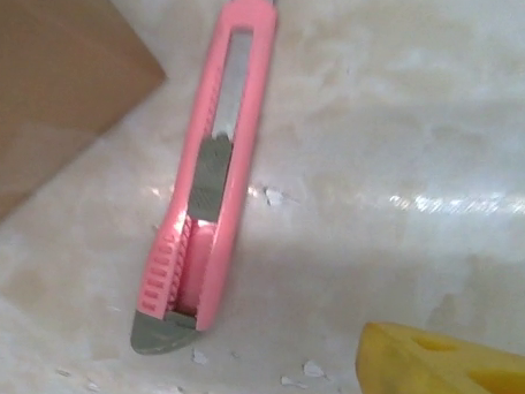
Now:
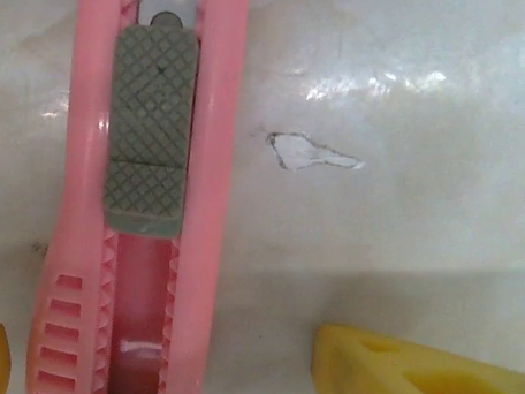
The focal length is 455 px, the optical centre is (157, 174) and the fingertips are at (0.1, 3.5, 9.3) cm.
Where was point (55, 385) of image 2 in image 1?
[154, 285]
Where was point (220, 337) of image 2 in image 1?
[234, 284]
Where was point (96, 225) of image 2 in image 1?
[182, 213]
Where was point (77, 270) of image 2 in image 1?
[172, 232]
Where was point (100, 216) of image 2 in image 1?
[185, 210]
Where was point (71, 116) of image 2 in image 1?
[179, 169]
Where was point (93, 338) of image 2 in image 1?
[174, 265]
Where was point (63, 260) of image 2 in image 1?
[167, 228]
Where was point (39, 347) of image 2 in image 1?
[150, 267]
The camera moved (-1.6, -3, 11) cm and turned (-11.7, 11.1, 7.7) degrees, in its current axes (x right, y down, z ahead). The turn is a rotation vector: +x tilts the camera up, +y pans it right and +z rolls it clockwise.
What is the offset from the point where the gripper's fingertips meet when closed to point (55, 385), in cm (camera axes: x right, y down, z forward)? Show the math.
Same point in image 1: (154, 285)
Lens distortion: small
With the camera's turn undone = (154, 285) rotated by (11.7, -11.1, -7.7) degrees = (75, 196)
Parallax in y = 196 - 385 = -189 px
Pixels from centre = 196 - 174 = 22 px
Depth = (focal length * move down - pixels from centre * move ahead) / parallax = (455 * (-3) - 22 * 11) / (-189) = (-1365 - 242) / (-189) = -1607 / (-189) = 8.5 cm
Right of the camera = (x - centre x) * depth / focal length = (55 - 157) * 8.5 / 455 = -1.9 cm
Down from the camera = (y - centre y) * depth / focal length = (385 - 174) * 8.5 / 455 = 3.9 cm
From the fingertips = (right, down, depth) - fingertips = (-1.9, 3.9, 8.5) - (0.1, 3.5, 9.3) = (-2.0, 0.4, -0.8) cm
Between the fingers? yes
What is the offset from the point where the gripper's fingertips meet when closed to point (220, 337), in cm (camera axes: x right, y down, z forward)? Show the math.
Same point in image 1: (234, 284)
Lens distortion: small
With the camera's turn undone = (234, 284) rotated by (11.7, -11.1, -7.7) degrees = (152, 183)
Parallax in y = 183 - 337 = -154 px
Pixels from centre = 183 - 174 = 9 px
Depth = (focal length * move down - pixels from centre * move ahead) / parallax = (455 * (-3) - 9 * 11) / (-154) = (-1365 - 99) / (-154) = -1464 / (-154) = 9.5 cm
Right of the camera = (x - centre x) * depth / focal length = (220 - 157) * 9.5 / 455 = 1.3 cm
Down from the camera = (y - centre y) * depth / focal length = (337 - 174) * 9.5 / 455 = 3.4 cm
From the fingertips = (right, down, depth) - fingertips = (1.3, 3.4, 9.5) - (0.1, 3.5, 9.3) = (1.2, -0.1, 0.2) cm
Between the fingers? yes
